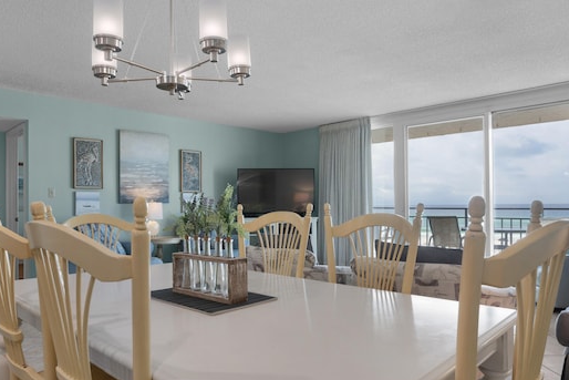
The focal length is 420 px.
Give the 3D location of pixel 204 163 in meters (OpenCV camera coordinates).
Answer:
(-1.27, -0.41, 6.49)

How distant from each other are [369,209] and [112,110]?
3910 millimetres

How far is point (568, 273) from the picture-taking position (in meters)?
3.93

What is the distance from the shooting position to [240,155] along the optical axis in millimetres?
7061

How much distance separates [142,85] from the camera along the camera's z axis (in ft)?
14.8

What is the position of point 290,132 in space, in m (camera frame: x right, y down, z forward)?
(0.10, -1.04, 7.58)

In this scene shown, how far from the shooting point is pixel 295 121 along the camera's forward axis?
259 inches

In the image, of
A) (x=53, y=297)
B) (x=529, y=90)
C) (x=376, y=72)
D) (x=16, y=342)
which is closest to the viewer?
(x=53, y=297)

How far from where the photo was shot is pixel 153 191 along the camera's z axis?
5.78 meters

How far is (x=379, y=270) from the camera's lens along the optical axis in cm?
200

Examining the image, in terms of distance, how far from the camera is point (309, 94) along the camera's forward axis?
16.3 ft

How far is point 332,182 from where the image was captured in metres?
6.75

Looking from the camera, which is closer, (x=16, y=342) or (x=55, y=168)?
(x=16, y=342)

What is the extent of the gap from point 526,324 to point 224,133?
6.24 meters

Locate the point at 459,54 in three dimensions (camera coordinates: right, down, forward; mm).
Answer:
(1520, -1170, 3701)

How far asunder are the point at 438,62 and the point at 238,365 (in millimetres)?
3719

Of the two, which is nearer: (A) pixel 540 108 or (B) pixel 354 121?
(A) pixel 540 108

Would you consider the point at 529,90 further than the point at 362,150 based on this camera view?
No

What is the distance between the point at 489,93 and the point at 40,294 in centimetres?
524

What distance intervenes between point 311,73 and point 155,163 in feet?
9.05

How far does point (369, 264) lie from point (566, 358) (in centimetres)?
136

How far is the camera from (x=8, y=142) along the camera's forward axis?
5701mm

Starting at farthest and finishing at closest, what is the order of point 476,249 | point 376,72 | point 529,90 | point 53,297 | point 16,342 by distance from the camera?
point 529,90, point 376,72, point 16,342, point 53,297, point 476,249
